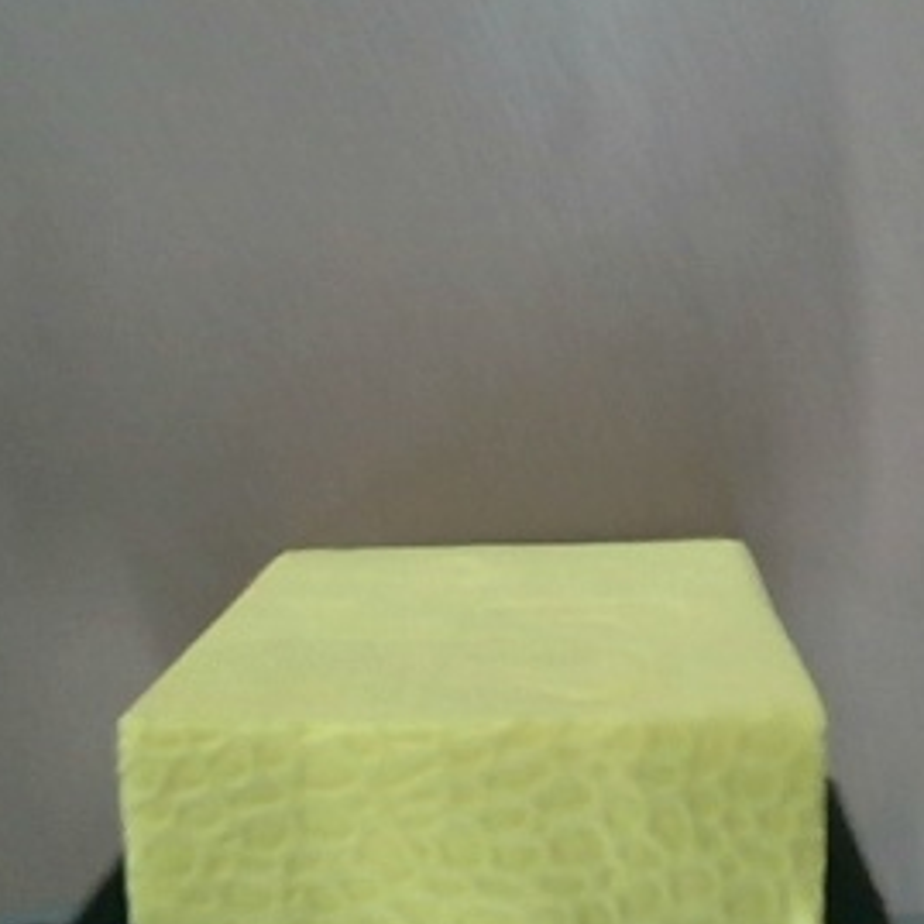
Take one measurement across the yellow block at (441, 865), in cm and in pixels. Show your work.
Real size ≈ 5.8 cm
Edge pixels: (128, 865), (822, 865)
Size in the image = 822 − 128 = 694 px
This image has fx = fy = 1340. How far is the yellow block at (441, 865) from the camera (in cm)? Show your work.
Depth = focal length × real size / size in the image = 1340 × 5.8 / 694 = 11.2 cm
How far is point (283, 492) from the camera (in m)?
0.174
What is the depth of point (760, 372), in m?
0.177
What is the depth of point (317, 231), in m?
0.171
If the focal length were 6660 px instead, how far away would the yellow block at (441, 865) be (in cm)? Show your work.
Depth = focal length × real size / size in the image = 6660 × 5.8 / 694 = 55.7 cm
